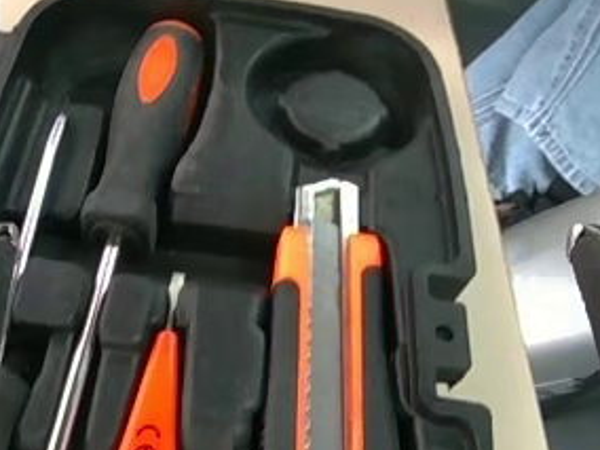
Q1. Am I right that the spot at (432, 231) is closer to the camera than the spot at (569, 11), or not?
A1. Yep

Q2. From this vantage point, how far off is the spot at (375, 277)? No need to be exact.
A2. 23 centimetres

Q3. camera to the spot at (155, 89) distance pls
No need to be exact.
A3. 26 centimetres

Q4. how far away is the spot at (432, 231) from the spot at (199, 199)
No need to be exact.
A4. 7 centimetres

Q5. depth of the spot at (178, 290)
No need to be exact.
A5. 22 centimetres

